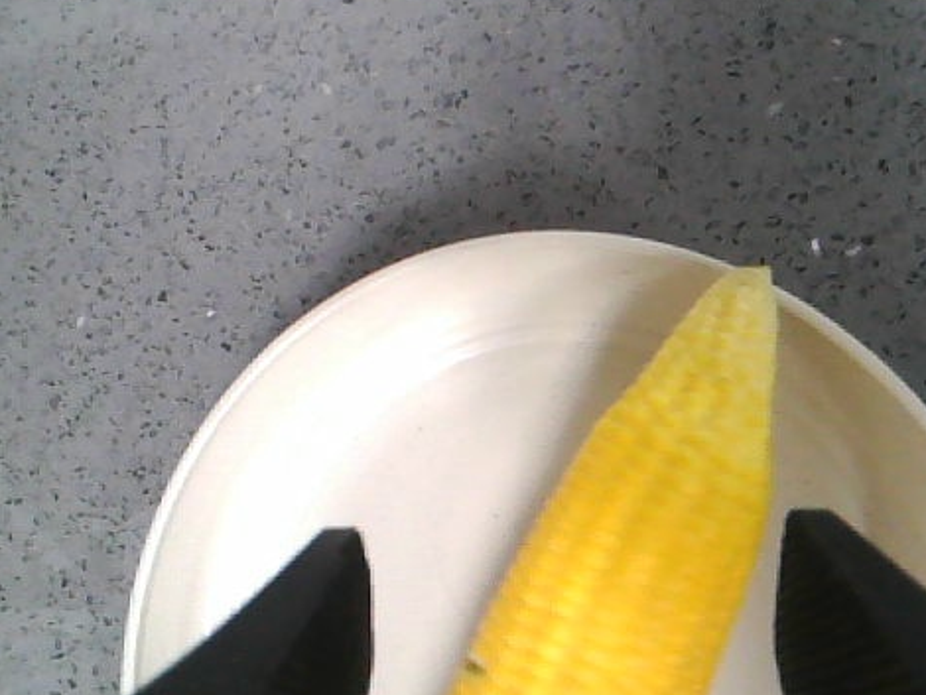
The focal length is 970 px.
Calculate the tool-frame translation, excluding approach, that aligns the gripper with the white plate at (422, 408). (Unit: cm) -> Left by 3.5 centimetres, down by 2.8 centimetres
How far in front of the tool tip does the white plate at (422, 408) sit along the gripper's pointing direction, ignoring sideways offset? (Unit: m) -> 0.104 metres
